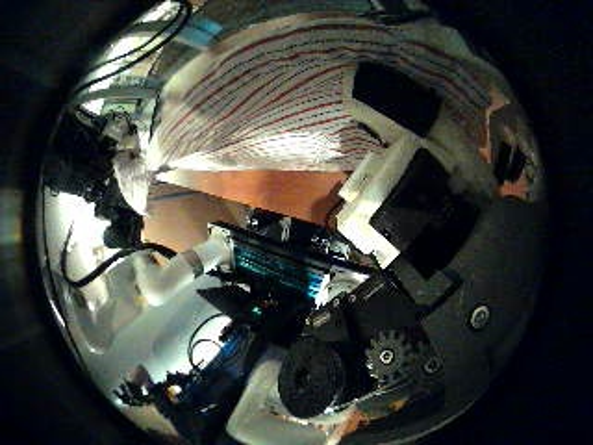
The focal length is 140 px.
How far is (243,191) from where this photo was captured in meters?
0.336

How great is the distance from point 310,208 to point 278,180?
9.0cm

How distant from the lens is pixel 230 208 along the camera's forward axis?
1363mm

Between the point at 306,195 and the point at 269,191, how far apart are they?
86 millimetres

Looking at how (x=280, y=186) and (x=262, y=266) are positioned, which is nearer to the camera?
(x=280, y=186)

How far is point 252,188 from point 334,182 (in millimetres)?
187

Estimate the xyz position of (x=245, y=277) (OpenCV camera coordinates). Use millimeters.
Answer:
(-177, 222, 497)

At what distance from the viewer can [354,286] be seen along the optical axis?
32.9 centimetres

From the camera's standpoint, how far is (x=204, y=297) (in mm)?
363

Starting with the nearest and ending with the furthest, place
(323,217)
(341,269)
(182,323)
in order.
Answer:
(323,217) < (341,269) < (182,323)

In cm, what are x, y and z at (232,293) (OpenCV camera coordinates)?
(-23.2, 29.4, 48.3)

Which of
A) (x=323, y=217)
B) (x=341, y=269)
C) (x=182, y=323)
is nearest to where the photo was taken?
(x=323, y=217)

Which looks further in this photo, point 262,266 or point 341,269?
point 262,266

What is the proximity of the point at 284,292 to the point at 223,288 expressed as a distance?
263 mm

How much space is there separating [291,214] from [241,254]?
0.283 metres

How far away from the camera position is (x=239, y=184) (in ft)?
1.096

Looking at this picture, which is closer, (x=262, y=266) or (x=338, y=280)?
(x=338, y=280)

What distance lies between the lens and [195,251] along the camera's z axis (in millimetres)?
386

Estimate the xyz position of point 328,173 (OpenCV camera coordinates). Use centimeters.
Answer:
(6.9, -8.5, 24.8)

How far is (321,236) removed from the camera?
405 mm

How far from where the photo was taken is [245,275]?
49.4 cm

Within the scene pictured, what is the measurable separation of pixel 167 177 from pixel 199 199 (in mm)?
1225

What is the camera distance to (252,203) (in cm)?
33.3
